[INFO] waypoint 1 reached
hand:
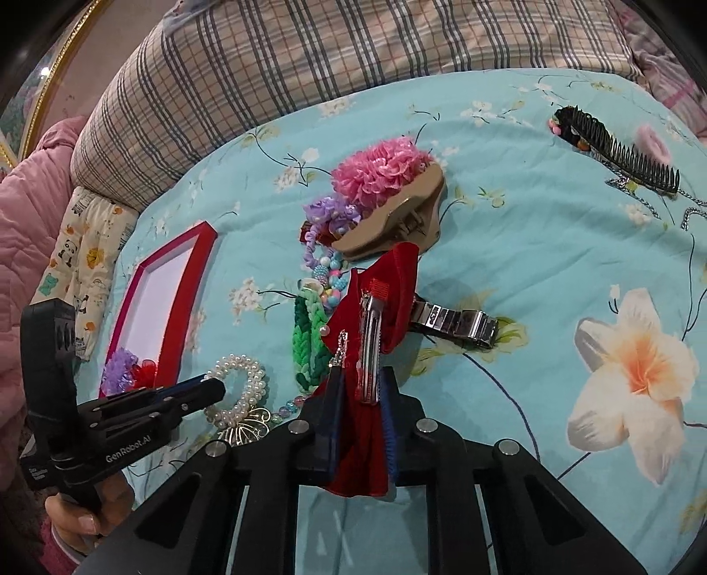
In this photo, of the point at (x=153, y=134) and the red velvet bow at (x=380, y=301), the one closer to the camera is the red velvet bow at (x=380, y=301).
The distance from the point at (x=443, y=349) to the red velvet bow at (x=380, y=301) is 5.2 cm.
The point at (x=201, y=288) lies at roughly 29.5 cm from the camera.
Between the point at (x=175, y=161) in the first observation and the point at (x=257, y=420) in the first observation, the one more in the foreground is the point at (x=257, y=420) in the first observation.
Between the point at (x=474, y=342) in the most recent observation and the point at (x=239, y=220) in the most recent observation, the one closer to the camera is the point at (x=474, y=342) in the most recent observation.
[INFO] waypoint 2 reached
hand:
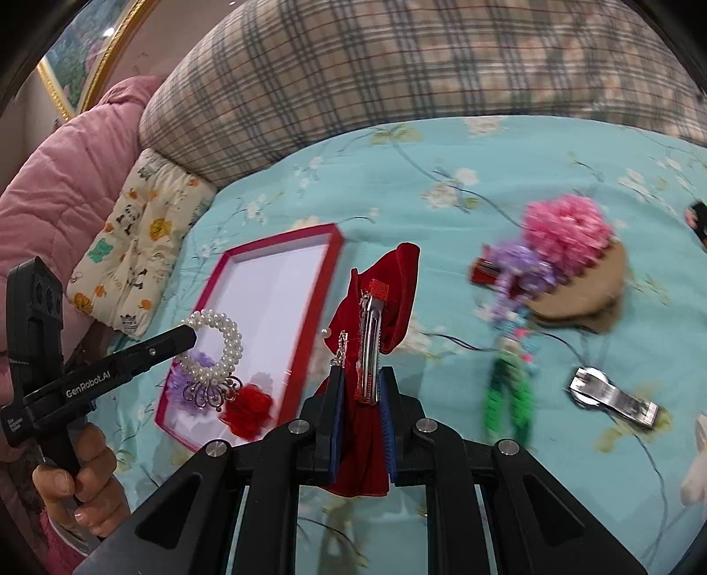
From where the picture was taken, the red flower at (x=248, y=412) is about 22.3 cm away.
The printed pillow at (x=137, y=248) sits 48.8 cm from the camera.
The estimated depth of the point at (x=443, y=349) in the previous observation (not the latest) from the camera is 15.0 cm.
